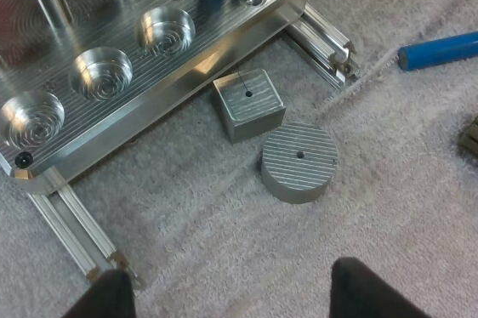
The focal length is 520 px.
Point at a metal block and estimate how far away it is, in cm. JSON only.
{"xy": [252, 108], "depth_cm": 35.6}
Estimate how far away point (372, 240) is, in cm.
34.5
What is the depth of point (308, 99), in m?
0.39
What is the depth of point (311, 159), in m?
0.34
